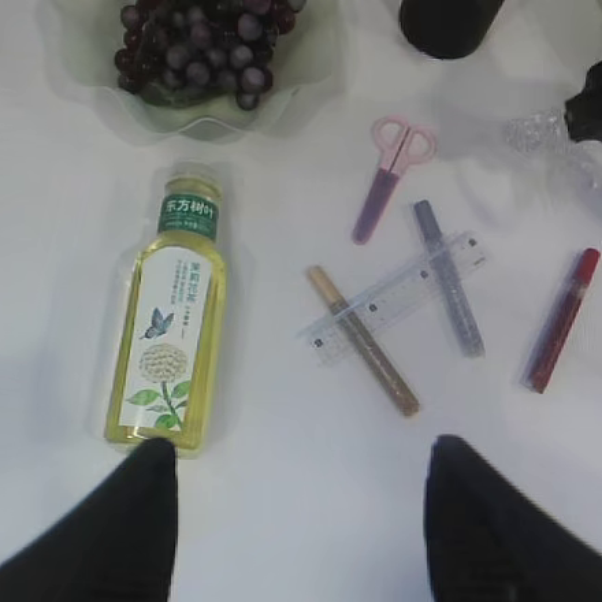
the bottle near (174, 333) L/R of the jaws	Left.
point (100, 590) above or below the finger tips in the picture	Below.
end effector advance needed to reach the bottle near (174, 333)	28.2 cm.
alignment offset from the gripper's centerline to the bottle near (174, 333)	Left 7.6 cm and down 9.2 cm.
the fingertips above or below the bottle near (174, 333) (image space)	Below.
